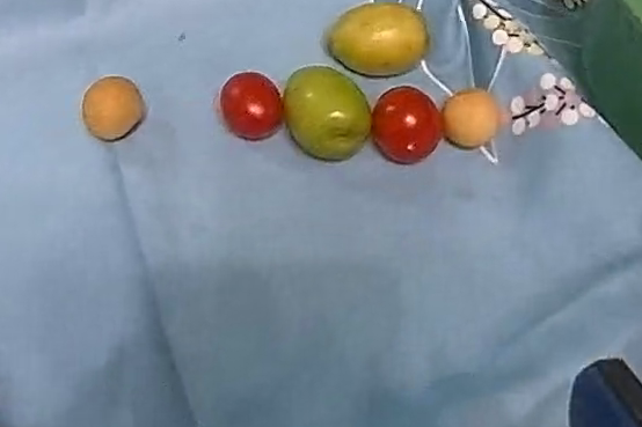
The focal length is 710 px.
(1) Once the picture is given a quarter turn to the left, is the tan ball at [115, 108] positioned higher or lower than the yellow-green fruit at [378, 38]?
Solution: Lower
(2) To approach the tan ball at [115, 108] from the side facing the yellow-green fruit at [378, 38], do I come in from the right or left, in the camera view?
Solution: Right
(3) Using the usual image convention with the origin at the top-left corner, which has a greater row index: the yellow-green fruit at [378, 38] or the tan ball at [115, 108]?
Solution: The tan ball
